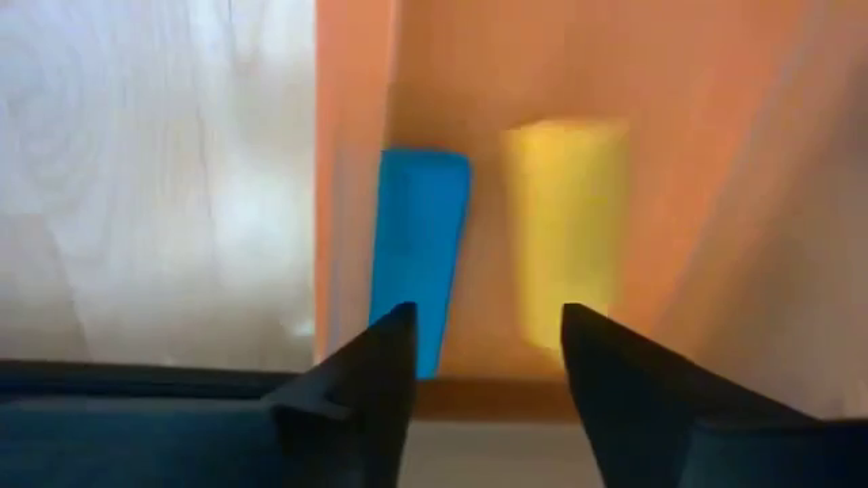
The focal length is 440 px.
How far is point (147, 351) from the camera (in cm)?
14.6
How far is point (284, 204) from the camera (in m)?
0.124
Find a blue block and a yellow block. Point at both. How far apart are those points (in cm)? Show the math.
Blue block: at (423, 175), depth ≈ 10.8 cm
Yellow block: at (564, 155), depth ≈ 12.2 cm
Difference across the image ≈ 3.9 cm
Depth difference = 12.2 - 10.8 = 1.4 cm
Distance = √(difference across the image² + depth difference²) = √(3.9² + 1.4²) = 4.1 cm
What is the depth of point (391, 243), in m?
0.115
